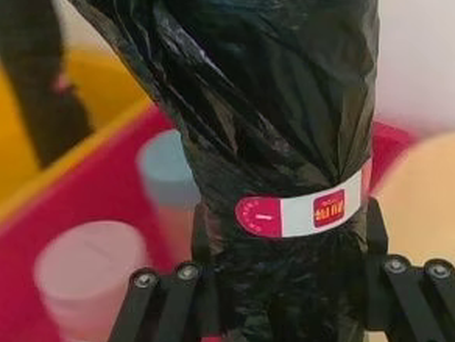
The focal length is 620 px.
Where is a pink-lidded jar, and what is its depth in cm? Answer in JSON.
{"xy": [83, 267], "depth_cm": 27.8}
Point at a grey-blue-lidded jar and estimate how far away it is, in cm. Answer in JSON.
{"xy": [167, 177], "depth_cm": 33.0}
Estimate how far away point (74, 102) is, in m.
0.46
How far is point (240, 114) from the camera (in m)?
0.11
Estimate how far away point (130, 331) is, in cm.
13.3
